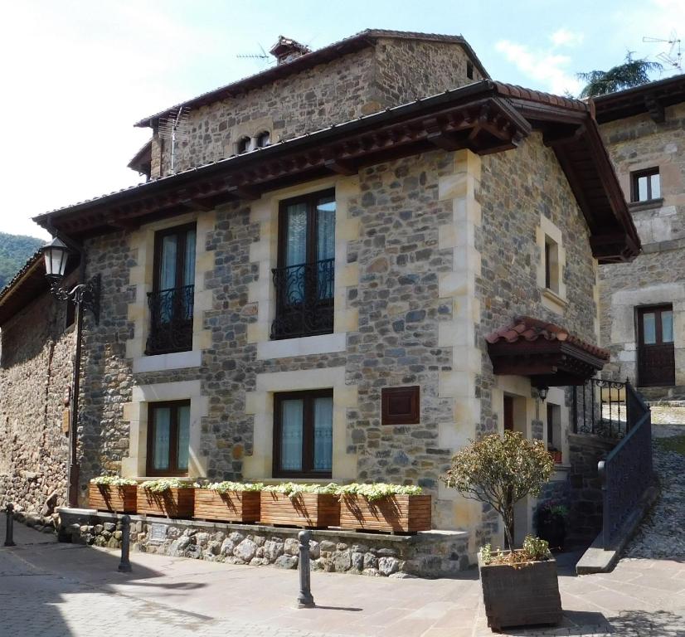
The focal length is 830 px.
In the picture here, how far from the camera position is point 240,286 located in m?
11.9

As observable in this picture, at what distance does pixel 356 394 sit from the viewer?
10.3 metres

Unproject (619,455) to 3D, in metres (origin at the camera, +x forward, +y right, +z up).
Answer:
(9.61, 3.22, -1.59)

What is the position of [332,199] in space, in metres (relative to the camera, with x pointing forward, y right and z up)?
(11.30, -0.13, 1.62)

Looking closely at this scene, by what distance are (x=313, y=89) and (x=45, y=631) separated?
11.3 meters

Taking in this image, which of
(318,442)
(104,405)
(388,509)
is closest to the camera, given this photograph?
(388,509)

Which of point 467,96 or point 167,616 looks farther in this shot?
point 467,96

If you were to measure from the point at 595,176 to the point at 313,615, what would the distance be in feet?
29.7

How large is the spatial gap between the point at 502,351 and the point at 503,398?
3.96 ft

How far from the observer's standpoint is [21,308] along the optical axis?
19031 mm

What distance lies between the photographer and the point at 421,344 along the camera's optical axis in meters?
9.90

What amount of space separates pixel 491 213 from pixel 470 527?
3924 millimetres

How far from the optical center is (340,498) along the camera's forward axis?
9469mm

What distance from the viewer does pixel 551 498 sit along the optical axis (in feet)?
38.3

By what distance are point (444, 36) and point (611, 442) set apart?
830 centimetres

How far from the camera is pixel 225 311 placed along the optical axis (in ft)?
39.2

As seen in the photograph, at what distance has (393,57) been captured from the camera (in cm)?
1509

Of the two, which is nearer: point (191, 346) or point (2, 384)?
point (191, 346)

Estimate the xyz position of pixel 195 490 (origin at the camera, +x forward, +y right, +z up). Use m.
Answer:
(11.02, -1.96, -2.29)

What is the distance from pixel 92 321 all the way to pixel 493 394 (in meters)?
7.13

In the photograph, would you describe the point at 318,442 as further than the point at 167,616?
Yes

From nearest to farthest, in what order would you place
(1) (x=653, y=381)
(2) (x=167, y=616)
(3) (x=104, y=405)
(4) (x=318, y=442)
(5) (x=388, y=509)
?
1. (2) (x=167, y=616)
2. (5) (x=388, y=509)
3. (4) (x=318, y=442)
4. (3) (x=104, y=405)
5. (1) (x=653, y=381)

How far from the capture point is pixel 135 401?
12898mm
